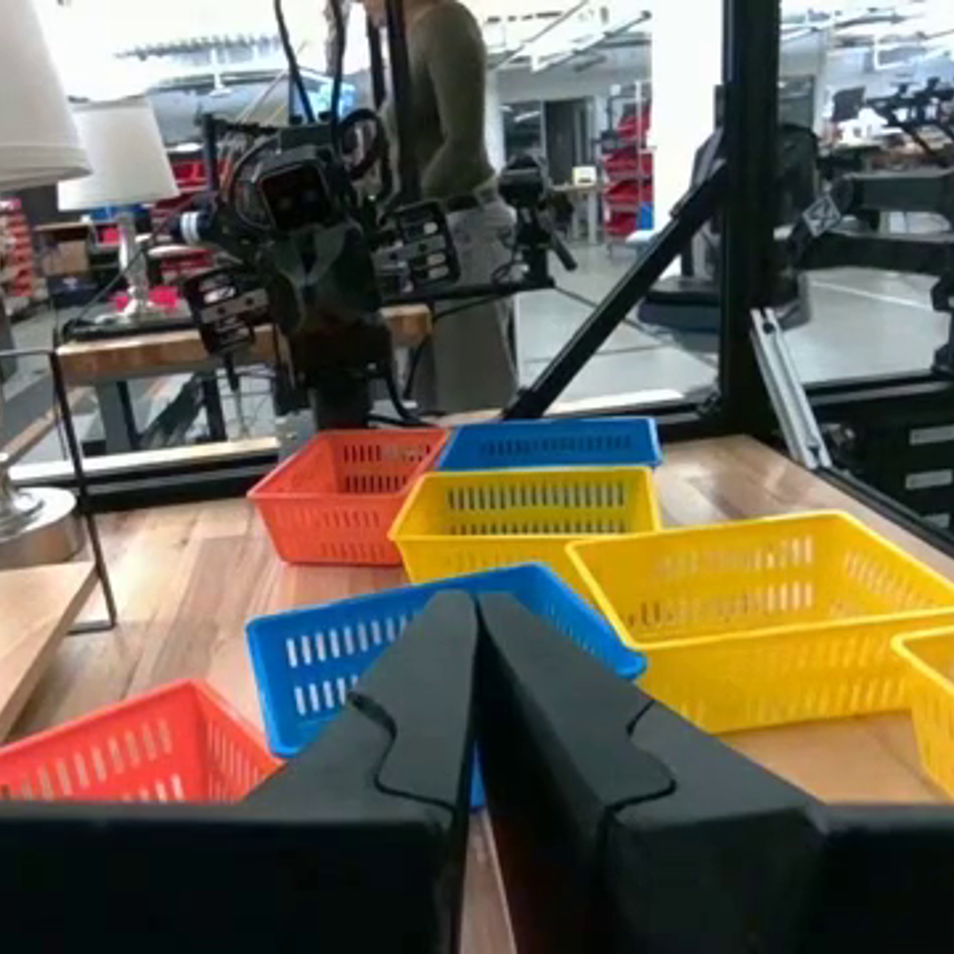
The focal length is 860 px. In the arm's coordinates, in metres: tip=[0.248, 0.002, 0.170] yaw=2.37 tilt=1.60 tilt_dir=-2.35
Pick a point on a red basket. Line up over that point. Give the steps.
Red basket: pixel (157, 751)
Where the gripper would land: below the picture
Offset right in the picture ≈ -0.126 m
Offset up in the picture ≈ 0.191 m
Picture right, in the arm's axes = (cos(yaw), sin(yaw)) = (cos(2.37), sin(2.37)) = (-0.717, 0.697)
Picture up, in the arm's axes = (-sin(yaw), cos(yaw)) = (-0.697, -0.717)
Move = offset right × picture right + offset up × picture up = -0.126 × (-0.717, 0.697) + 0.191 × (-0.697, -0.717) = (-0.043, -0.225) m
New position = tip + move = (0.248, 0.002) + (-0.043, -0.225) = (0.205, -0.223) m
Distance to move = √((-0.043)² + (-0.225)²) = 0.229 m
Lined up already (within 0.02 m)? 0.229 ≥ 0.02, so no
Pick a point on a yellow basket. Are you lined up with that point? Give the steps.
Yellow basket: pixel (759, 605)
Where the gripper would land: below the picture
Offset right in the picture ≈ 0.170 m
Offset up in the picture ≈ 0.347 m
Picture right, in the arm's axes = (cos(yaw), sin(yaw)) = (cos(2.37), sin(2.37)) = (-0.717, 0.697)
Picture up, in the arm's axes = (-sin(yaw), cos(yaw)) = (-0.697, -0.717)
Move = offset right × picture right + offset up × picture up = 0.170 × (-0.717, 0.697) + 0.347 × (-0.697, -0.717) = (-0.364, -0.130) m
New position = tip + move = (0.248, 0.002) + (-0.364, -0.130) = (-0.116, -0.128) m
Distance to move = √((-0.364)² + (-0.130)²) = 0.387 m
Lined up (within 0.02 m)? 0.387 ≥ 0.02, so no
